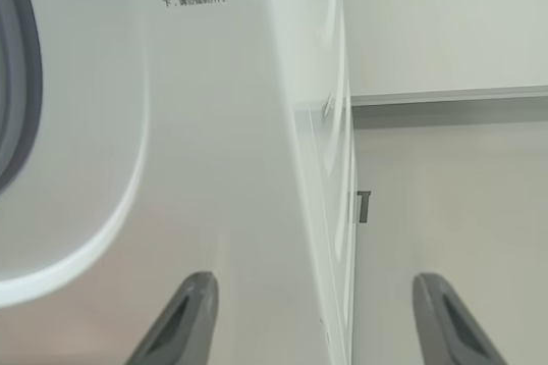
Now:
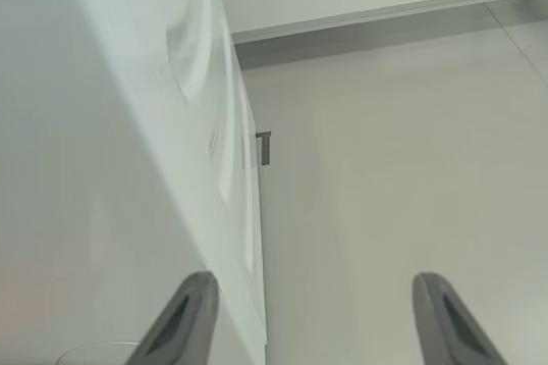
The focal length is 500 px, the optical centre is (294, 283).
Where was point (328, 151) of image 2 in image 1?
[424, 218]
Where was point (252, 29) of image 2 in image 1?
[370, 94]
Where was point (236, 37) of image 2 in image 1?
[354, 100]
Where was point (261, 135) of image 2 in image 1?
[361, 193]
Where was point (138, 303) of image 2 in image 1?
[248, 343]
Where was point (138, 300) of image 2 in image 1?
[249, 341]
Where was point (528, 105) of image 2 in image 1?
out of view
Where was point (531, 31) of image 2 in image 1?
out of view
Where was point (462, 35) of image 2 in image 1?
out of view
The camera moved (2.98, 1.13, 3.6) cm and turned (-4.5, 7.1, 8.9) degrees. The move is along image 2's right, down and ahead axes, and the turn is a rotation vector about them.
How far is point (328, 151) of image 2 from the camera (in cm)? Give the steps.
In image 1: (424, 218)
Lens distortion: small
Without the rotation = (424, 218) rotated by (4.5, -7.1, -8.9) degrees = (347, 165)
Parallax in x = 347 - 328 = 19 px
Pixels from centre = 347 - 294 = 53 px
Depth = (focal length * move right - pixels from centre * move ahead) / parallax = (500 * 2.98 - 53 * 3.6) / 19 = (1490 - 190.8) / 19 = 1299.2 / 19 = 68.4 cm
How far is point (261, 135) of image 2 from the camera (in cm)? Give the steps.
In image 1: (361, 193)
Lens distortion: small
Without the rotation = (361, 193) rotated by (4.5, -7.1, -8.9) degrees = (282, 148)
Parallax in x = 282 - 261 = 21 px
Pixels from centre = 282 - 294 = -12 px
Depth = (focal length * move right - pixels from centre * move ahead) / parallax = (500 * 2.98 - (-12) * 3.6) / 21 = (1490 - (-43.2)) / 21 = 1533.2 / 21 = 73.0 cm
